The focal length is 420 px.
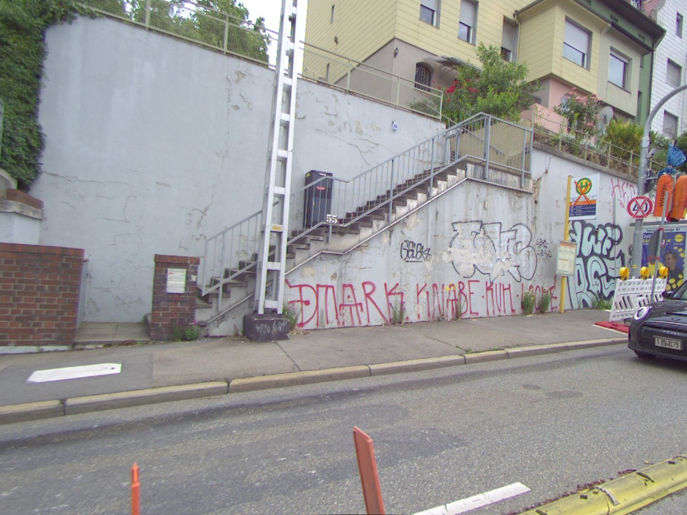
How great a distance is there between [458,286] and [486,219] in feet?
5.97

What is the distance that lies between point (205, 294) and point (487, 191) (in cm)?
694

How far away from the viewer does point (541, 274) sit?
36.1 feet

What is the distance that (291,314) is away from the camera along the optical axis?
7.71 metres

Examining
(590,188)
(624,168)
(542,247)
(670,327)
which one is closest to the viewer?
(670,327)

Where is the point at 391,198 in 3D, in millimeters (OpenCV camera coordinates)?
(1065, -1254, 9255)

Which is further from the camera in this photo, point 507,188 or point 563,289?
point 563,289

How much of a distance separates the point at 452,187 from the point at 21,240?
7990 mm

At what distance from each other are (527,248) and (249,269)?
23.8ft

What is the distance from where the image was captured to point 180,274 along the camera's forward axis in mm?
6844

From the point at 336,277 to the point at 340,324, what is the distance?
0.87 m

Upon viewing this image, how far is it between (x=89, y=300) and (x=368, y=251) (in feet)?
16.8

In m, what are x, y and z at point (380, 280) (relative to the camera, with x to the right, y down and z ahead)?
(0.77, 0.44, 8.65)

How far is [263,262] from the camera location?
7.03 metres

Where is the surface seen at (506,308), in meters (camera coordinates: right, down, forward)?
(4.04, 1.21, 10.28)

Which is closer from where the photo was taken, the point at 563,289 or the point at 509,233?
the point at 509,233

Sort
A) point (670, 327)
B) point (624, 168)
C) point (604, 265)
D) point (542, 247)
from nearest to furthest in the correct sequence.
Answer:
point (670, 327) → point (542, 247) → point (604, 265) → point (624, 168)

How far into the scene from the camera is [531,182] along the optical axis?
36.3ft

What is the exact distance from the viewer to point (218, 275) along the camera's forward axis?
23.5ft

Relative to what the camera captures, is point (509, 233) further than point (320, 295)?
Yes

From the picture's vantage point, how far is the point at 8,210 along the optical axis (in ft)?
19.5

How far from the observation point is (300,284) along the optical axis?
787cm

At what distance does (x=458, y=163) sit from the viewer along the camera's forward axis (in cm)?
976
